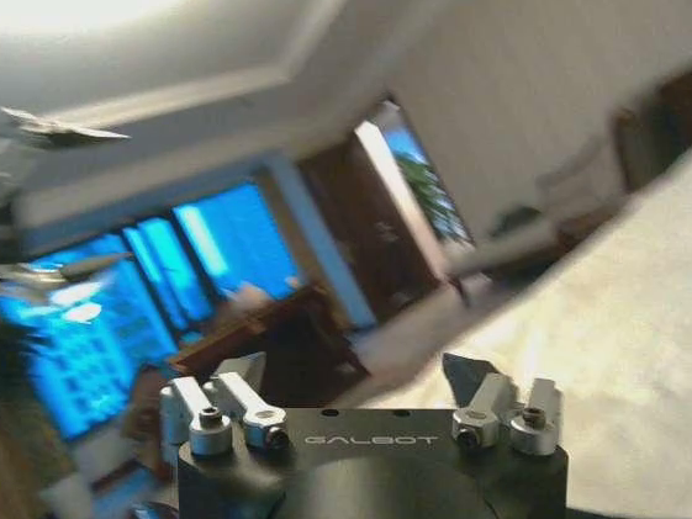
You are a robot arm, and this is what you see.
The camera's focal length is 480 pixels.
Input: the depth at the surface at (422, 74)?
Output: Approximately 14.2 ft.
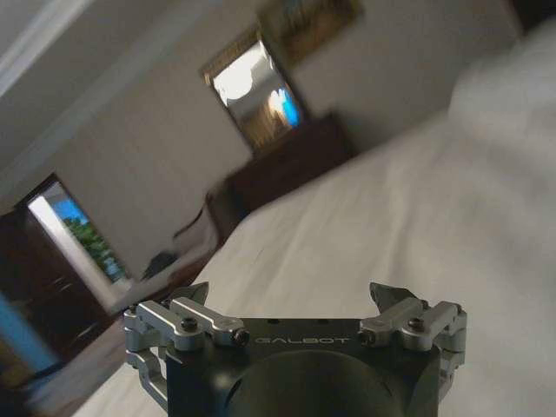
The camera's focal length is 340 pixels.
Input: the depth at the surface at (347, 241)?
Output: Approximately 2.2 ft.
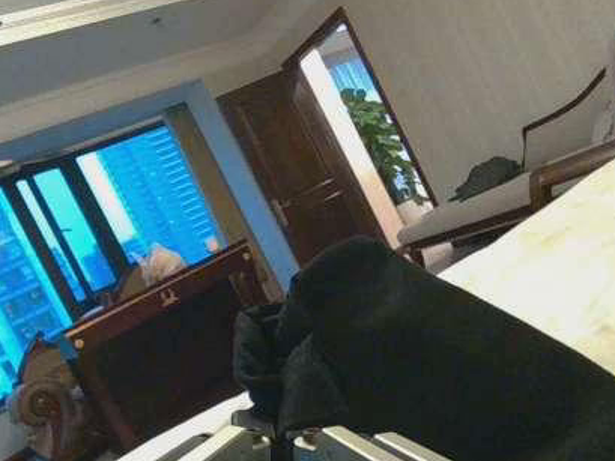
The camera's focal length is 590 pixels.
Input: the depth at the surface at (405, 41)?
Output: Approximately 14.4 ft.
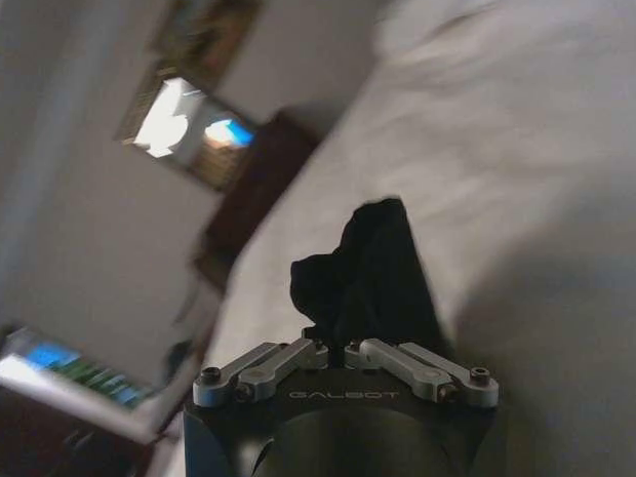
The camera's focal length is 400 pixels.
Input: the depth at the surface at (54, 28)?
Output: Approximately 9.2 ft.
